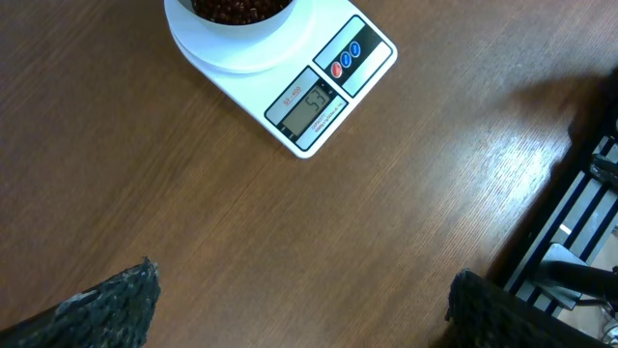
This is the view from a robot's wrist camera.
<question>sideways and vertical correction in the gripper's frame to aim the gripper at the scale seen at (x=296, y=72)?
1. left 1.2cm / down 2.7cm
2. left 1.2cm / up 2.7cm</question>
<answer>2</answer>
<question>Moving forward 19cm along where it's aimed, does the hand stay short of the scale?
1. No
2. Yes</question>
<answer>2</answer>
